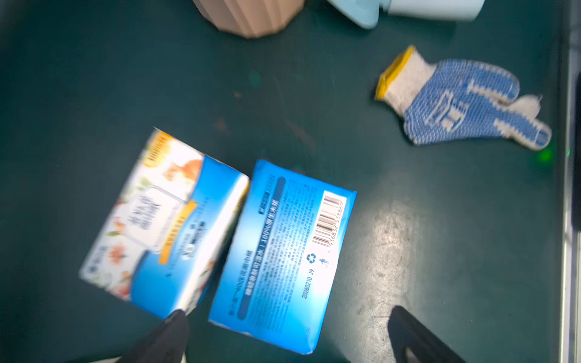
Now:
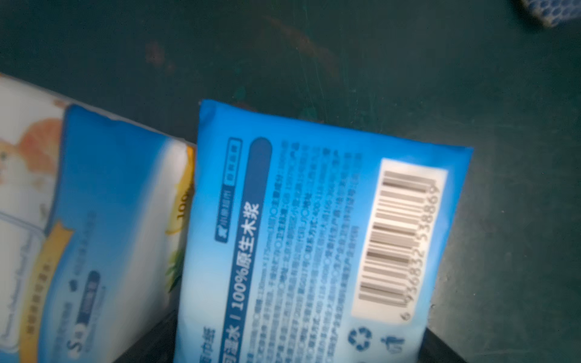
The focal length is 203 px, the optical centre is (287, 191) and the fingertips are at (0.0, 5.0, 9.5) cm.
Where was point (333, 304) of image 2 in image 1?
[302, 243]
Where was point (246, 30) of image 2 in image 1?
[271, 121]
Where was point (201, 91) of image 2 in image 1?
[243, 146]
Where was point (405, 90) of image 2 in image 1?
[348, 163]
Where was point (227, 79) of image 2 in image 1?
[257, 143]
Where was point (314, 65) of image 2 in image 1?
[304, 144]
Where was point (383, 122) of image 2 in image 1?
[336, 177]
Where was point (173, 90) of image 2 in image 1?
[228, 144]
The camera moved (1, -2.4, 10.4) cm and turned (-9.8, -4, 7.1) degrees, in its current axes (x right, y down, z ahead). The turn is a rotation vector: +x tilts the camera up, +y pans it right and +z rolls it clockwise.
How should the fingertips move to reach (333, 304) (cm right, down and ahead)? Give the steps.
Same point in image 1: (302, 243)
Lens distortion: small
With the camera's turn undone = (302, 243) rotated by (9.8, 4, -7.1) degrees = (320, 205)
Parallax in y = 205 - 304 = -99 px
Pixels from centre = 205 - 191 = 14 px
Depth = (focal length * move down - pixels from centre * move ahead) / parallax = (203 * (-2.4) - 14 * 10.4) / (-99) = (-487.2 - 145.6) / (-99) = -632.8 / (-99) = 6.4 cm
Right of the camera: about 1.5 cm
Down from the camera: about 3.3 cm
Offset = (right, down, depth) - fingertips = (1.5, 3.3, 6.4) - (0.0, 5.0, 9.5) = (1.5, -1.7, -3.1) cm
If I closed now, would that point be between the fingertips? no
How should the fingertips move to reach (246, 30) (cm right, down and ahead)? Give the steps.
Same point in image 1: (271, 121)
Lens distortion: small
With the camera's turn undone = (271, 121) rotated by (9.8, 4, -7.1) degrees = (273, 82)
Parallax in y = 82 - 30 = 52 px
Pixels from centre = 82 - 191 = -109 px
Depth = (focal length * move down - pixels from centre * move ahead) / parallax = (203 * (-2.4) - (-109) * 10.4) / 52 = (-487.2 - (-1133.6)) / 52 = 646.4 / 52 = 12.4 cm
Right of the camera: about -2.5 cm
Down from the camera: about -9.2 cm
Offset = (right, down, depth) - fingertips = (-2.5, -9.2, 12.4) - (0.0, 5.0, 9.5) = (-2.5, -14.2, 2.9) cm
If I closed now, would that point be between the fingertips? no
